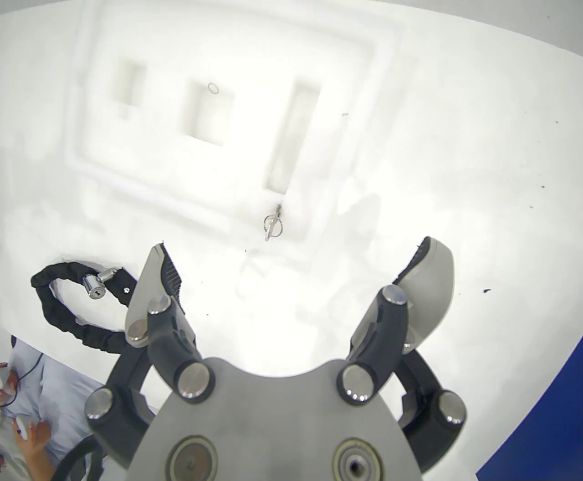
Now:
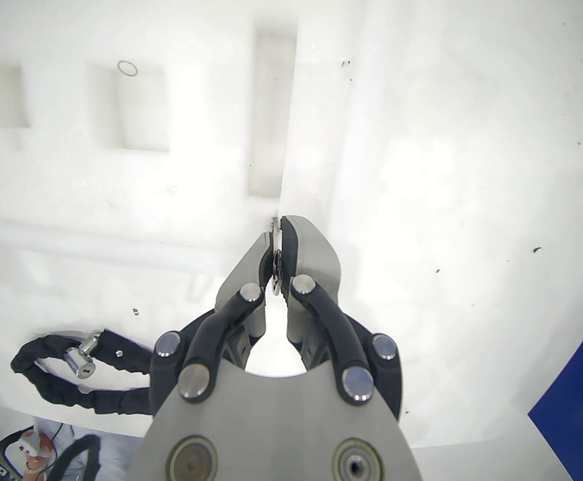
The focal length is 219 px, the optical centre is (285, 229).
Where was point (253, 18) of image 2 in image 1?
[296, 78]
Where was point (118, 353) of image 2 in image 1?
[126, 290]
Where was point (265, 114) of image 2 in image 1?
[289, 137]
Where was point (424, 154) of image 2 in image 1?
[399, 192]
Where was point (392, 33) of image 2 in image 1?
[389, 104]
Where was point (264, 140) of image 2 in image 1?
[284, 153]
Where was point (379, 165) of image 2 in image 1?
[364, 192]
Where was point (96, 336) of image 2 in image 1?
[114, 271]
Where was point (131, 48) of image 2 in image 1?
[218, 76]
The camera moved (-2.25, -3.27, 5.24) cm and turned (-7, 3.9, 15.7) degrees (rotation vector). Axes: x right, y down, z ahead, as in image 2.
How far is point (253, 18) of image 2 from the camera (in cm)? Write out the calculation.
In image 1: (296, 78)
Lens distortion: too large to triangulate
Depth ≈ 10.5 cm
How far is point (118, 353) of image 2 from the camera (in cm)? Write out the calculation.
In image 1: (126, 290)
Lens distortion: too large to triangulate
Depth ≈ 23.4 cm
